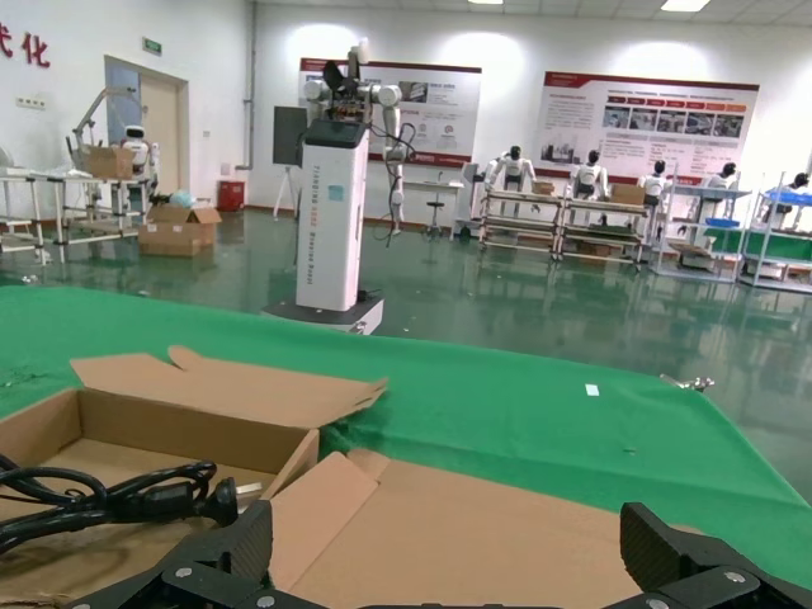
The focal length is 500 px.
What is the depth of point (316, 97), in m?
2.521
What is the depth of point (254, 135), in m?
7.003
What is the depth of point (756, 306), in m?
4.595
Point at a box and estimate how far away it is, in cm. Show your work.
Pixel: (175, 231)
Edge pixels: (140, 228), (215, 232)
Size in the image = √((215 - 140)² + (232 - 228)²) = 75 px
Actual size ≈ 69.3 cm
Depth = focal length · actual size / size in the image = 500 · 69.3 / 75 = 462.0 cm
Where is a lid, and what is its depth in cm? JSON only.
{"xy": [263, 393], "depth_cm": 57.7}
